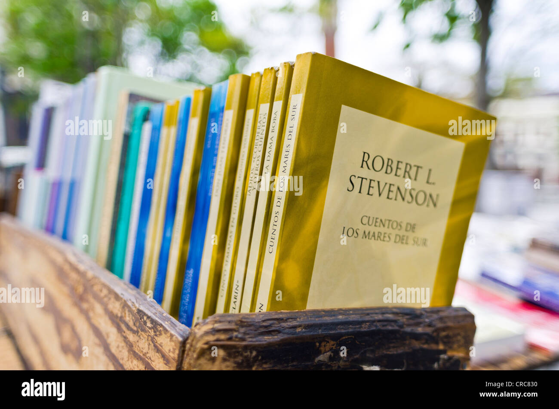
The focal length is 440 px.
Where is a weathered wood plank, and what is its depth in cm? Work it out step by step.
Pixel: (330, 338)
Edges: (186, 343), (473, 336)
Size in pixels = sqrt((473 - 186)**2 + (343 - 336)**2) = 287 px
True size ~ 13.6 cm
Depth = focal length * true size / size in pixels = 440 * 13.6 / 287 = 20.9 cm
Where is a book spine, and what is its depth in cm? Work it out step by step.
Pixel: (266, 186)
Edges: (244, 310), (286, 63)
Size in pixels = sqrt((286 - 244)**2 + (310 - 63)**2) = 251 px
True size ~ 12.8 cm
Depth = focal length * true size / size in pixels = 440 * 12.8 / 251 = 22.4 cm
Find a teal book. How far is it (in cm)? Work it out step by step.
Pixel: (127, 188)
Edges: (115, 274), (141, 101)
Size in pixels = sqrt((141 - 115)**2 + (274 - 101)**2) = 175 px
True size ~ 13.2 cm
Depth = focal length * true size / size in pixels = 440 * 13.2 / 175 = 33.2 cm
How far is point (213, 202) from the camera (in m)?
0.251
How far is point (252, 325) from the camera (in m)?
0.193
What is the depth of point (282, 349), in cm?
19.6
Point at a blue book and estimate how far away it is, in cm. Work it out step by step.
Pixel: (202, 203)
Edges: (184, 323), (221, 82)
Size in pixels = sqrt((221 - 184)**2 + (323 - 82)**2) = 244 px
True size ~ 14.3 cm
Depth = focal length * true size / size in pixels = 440 * 14.3 / 244 = 25.8 cm
